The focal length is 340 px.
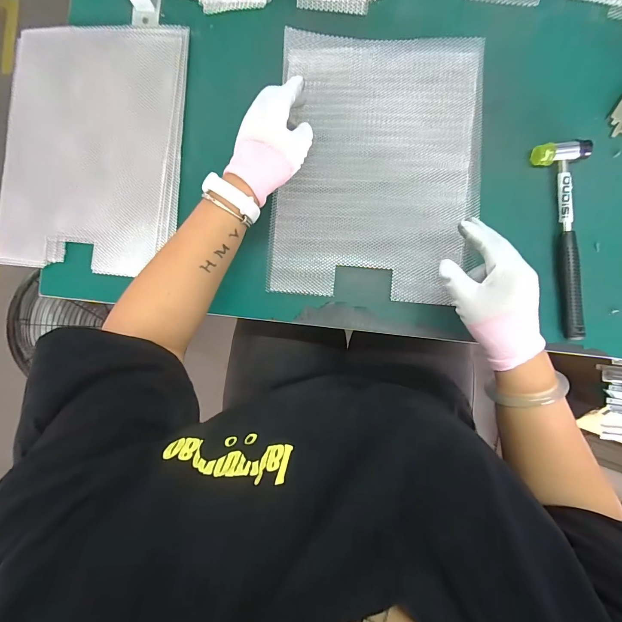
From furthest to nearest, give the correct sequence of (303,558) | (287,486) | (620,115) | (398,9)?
(398,9)
(620,115)
(287,486)
(303,558)

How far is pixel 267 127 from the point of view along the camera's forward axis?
0.378m

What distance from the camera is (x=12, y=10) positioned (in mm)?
1265

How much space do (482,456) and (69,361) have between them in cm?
36.1

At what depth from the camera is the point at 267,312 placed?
457 millimetres

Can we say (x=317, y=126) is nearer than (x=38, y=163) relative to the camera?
Yes

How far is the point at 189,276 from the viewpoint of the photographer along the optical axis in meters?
0.359

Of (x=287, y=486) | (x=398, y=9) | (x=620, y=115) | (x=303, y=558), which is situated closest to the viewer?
(x=303, y=558)

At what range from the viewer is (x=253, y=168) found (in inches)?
14.65

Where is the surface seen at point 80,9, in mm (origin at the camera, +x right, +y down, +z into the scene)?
(-332, -436, 485)

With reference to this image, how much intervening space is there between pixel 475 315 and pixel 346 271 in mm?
169

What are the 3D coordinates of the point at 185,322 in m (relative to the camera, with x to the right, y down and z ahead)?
(-0.140, 0.013, 0.374)

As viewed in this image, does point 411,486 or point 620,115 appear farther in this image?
point 620,115

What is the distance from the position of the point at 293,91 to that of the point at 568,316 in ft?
1.410

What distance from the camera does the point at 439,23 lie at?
45.7 centimetres

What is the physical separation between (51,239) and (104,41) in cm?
28.1

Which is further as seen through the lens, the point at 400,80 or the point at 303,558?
the point at 400,80

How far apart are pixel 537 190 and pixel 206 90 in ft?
1.536

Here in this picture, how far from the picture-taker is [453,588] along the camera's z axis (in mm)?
197

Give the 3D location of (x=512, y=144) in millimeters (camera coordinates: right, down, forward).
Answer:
(267, -220, 445)

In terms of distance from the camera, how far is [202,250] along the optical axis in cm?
36.3

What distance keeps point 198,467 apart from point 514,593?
211 mm

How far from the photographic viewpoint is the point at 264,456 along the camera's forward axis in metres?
0.250
